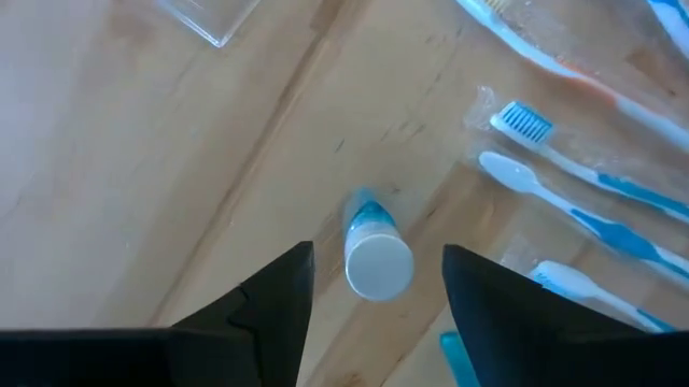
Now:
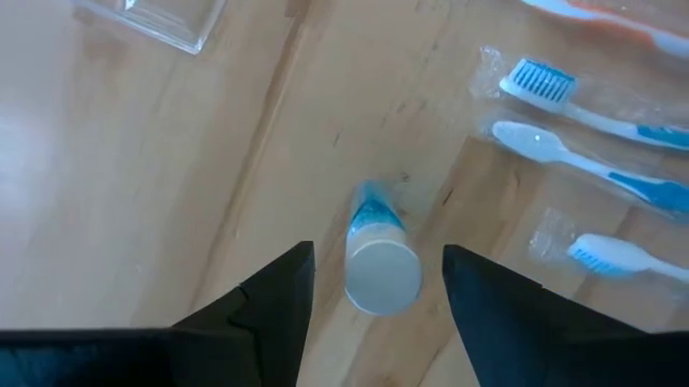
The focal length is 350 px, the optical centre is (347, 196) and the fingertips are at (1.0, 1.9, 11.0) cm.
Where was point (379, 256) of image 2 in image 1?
[378, 248]
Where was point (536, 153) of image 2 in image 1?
[514, 183]
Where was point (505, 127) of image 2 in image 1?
[490, 157]
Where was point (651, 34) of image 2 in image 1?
[616, 98]
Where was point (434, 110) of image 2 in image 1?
[431, 133]
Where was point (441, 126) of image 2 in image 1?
[436, 148]
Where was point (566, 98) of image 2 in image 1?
[544, 140]
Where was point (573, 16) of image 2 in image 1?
[556, 72]
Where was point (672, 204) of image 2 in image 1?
[618, 242]
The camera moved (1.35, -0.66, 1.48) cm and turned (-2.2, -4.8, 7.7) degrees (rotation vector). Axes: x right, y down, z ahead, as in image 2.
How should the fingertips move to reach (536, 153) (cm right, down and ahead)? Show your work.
Same point in image 1: (514, 183)
Lens distortion: small, but the parallax is too slight for a reliable depth
Estimated depth ≈ 16.1 cm
Right of the camera = (x − centre x) × depth / focal length = (536 − 347) × 16.1 / 350 = 8.7 cm
Down from the camera = (y − centre y) × depth / focal length = (153 − 196) × 16.1 / 350 = -2.0 cm
Offset = (right, down, depth) − fingertips = (8.7, -2.0, 16.1) − (1.0, 1.9, 11.0) = (7.7, -3.9, 5.1) cm
Between the fingers? no
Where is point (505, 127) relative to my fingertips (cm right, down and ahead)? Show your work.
Same point in image 1: (490, 157)
Lens distortion: small
Without the rotation = (490, 157) rotated by (2.2, 4.8, -7.7) degrees = (519, 120)
Disparity in x = 519 − 505 = 14 px
Pixels from centre = 519 − 347 = 172 px
Depth = (focal length × move right − pixels from centre × move ahead) / disparity = (350 × 1.35 − 172 × 1.48) / 14 = (472.5 − 254.56) / 14 = 217.94 / 14 = 15.6 cm
Right of the camera = (x − centre x) × depth / focal length = (505 − 347) × 15.6 / 350 = 7.0 cm
Down from the camera = (y − centre y) × depth / focal length = (127 − 196) × 15.6 / 350 = -3.1 cm
Offset = (right, down, depth) − fingertips = (7.0, -3.1, 15.6) − (1.0, 1.9, 11.0) = (6.0, -5.0, 4.6) cm
Between the fingers? no
